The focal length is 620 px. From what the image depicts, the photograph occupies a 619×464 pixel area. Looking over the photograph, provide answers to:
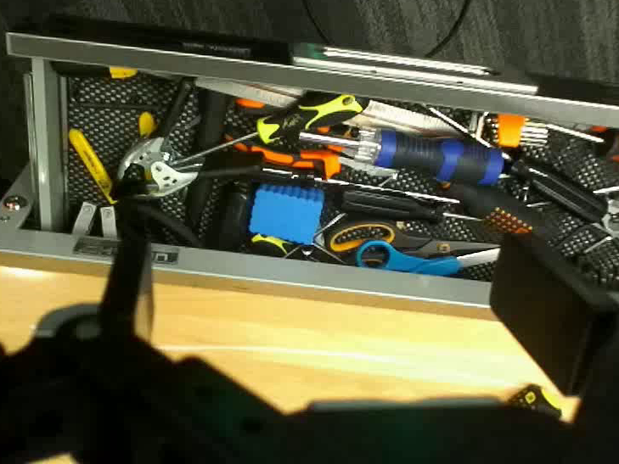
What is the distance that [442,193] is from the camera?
25.96 inches

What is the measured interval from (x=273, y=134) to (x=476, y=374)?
311 mm

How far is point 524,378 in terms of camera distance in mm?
641

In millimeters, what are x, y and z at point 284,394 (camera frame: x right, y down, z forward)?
(-28, 170, 653)

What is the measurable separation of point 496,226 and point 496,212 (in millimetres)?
21

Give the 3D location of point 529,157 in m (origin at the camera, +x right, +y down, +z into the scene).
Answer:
(0.220, -0.075, 0.664)

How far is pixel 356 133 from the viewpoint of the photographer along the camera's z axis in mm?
621

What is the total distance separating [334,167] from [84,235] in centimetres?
25.6

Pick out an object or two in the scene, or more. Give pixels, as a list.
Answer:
- screwdriver [534, 399]
- top drawer [216, 69]

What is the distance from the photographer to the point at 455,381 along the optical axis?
2.116ft

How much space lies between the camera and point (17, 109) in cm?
136.7

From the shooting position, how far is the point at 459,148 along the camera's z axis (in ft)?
2.05

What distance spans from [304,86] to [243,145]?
94 millimetres

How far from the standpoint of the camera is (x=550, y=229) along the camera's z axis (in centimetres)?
69.9

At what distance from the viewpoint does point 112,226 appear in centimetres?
61.3

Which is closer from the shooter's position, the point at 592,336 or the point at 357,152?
the point at 592,336
